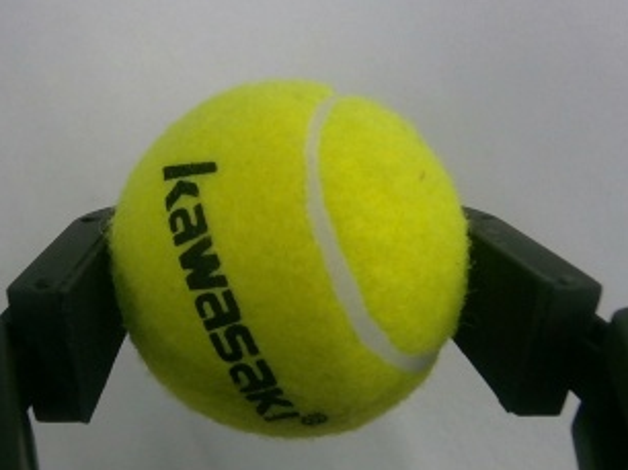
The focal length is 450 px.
**Would you mind estimating how wide the fuzzy yellow tennis ball is? A rough figure will do. Don't use digits.**
Six centimetres

